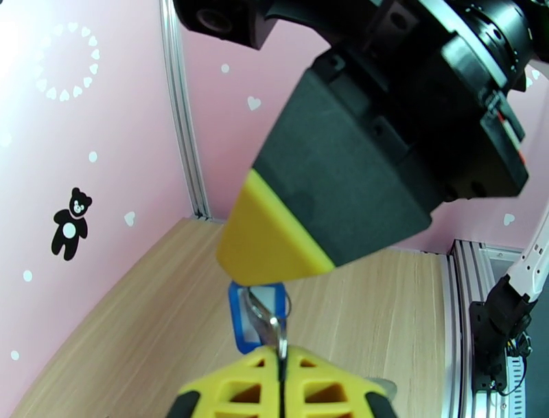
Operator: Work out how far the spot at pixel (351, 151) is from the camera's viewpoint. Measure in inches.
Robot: I'd estimate 2.8 inches.
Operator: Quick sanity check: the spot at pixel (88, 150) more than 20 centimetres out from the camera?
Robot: Yes.
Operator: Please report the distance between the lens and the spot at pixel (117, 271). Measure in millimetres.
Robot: 594 millimetres, roughly.
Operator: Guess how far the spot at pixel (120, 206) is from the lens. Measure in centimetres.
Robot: It's roughly 59.2 centimetres from the lens.
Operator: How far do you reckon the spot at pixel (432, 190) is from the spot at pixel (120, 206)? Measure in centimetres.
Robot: That's roughly 66.7 centimetres.
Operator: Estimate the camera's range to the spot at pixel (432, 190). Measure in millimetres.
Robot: The camera is 77 millimetres from the spot at pixel (432, 190).
